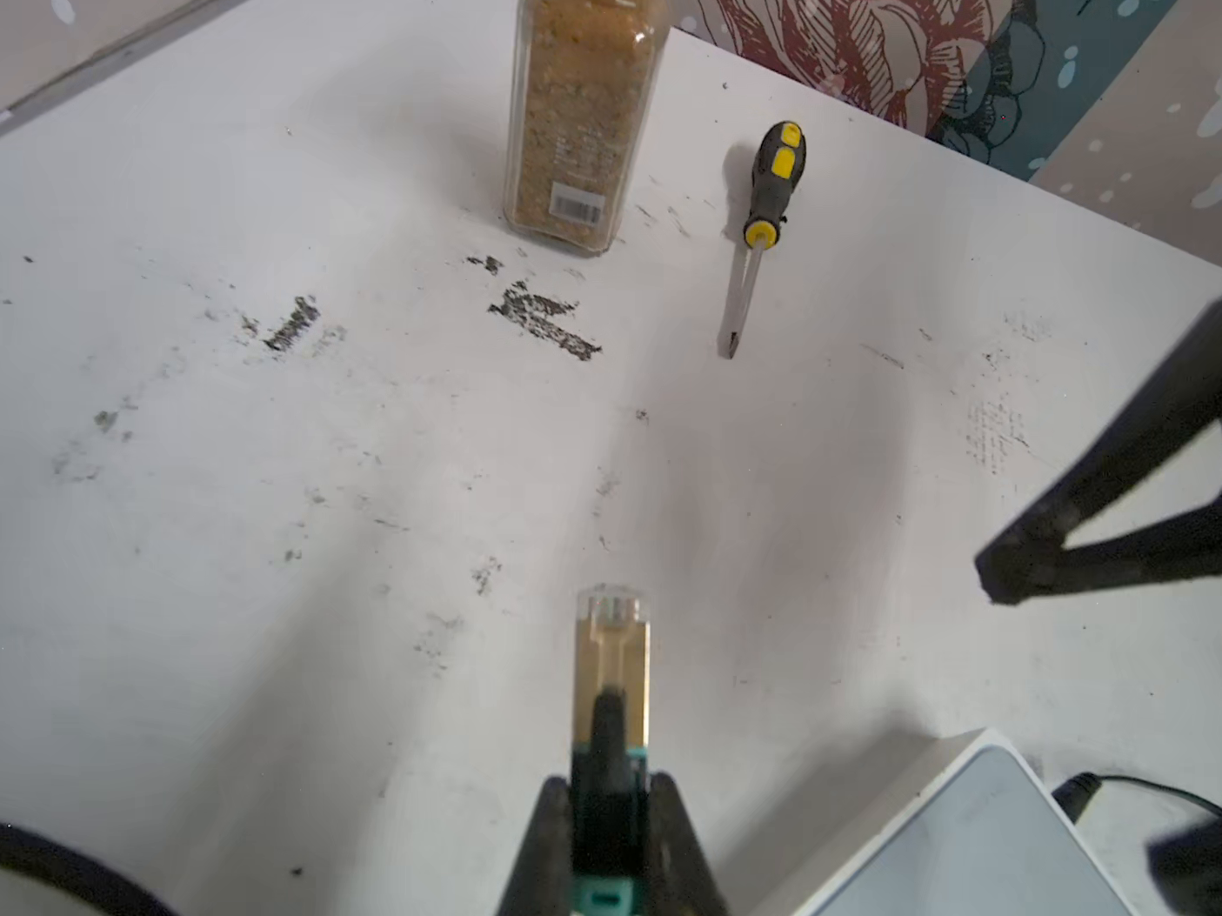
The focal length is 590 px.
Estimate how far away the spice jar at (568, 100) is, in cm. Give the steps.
Actual size ≈ 5.1 cm
Opposite edges: (511, 95), (650, 107)
Size in pixels = √((650 - 511)² + (107 - 95)²) = 140 px
Distance = focal length · actual size / size in pixels = 590 · 5.1 / 140 = 21.5 cm
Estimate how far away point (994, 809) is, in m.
0.156
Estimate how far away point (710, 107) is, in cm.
35.7
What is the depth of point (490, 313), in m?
0.236
